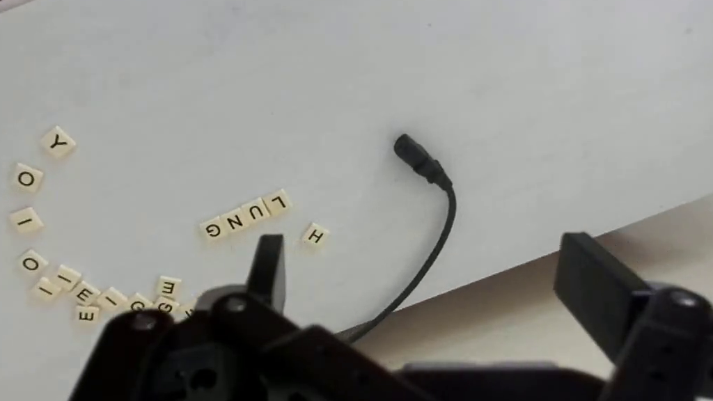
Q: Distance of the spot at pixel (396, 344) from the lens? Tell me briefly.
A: Looks like 54.6 centimetres.
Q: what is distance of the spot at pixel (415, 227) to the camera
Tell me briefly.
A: 46.1 centimetres or so.
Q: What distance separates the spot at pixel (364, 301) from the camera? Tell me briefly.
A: Somewhere near 48.7 centimetres.
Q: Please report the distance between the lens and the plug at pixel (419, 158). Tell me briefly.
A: Approximately 40.7 centimetres.
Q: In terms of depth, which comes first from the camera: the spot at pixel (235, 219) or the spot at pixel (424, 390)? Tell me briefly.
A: The spot at pixel (424, 390), I think.
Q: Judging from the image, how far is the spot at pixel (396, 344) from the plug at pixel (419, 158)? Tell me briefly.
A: Around 23.3 centimetres.
